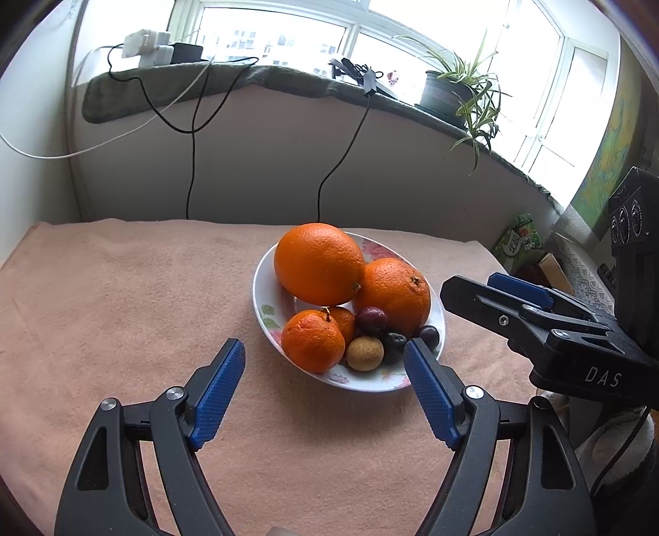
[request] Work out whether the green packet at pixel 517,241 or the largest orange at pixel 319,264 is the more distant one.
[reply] the green packet
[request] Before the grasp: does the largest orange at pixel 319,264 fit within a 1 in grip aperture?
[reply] nope
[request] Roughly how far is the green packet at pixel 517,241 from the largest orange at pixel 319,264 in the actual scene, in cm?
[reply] 82.2 cm
